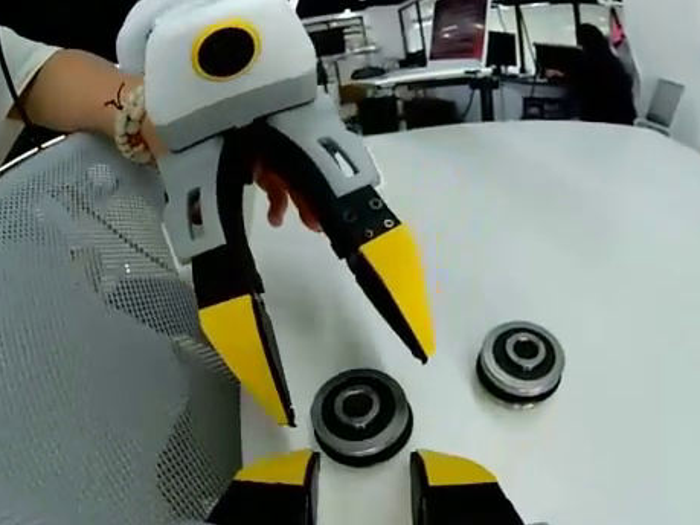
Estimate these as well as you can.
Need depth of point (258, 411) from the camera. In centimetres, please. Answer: Its depth is about 15.0 centimetres.
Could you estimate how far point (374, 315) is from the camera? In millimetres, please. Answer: That's 193 millimetres.
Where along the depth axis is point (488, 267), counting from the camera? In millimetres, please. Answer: Close to 210 millimetres.
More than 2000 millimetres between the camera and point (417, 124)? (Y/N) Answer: Y.
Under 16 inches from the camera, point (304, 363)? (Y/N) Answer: Y.
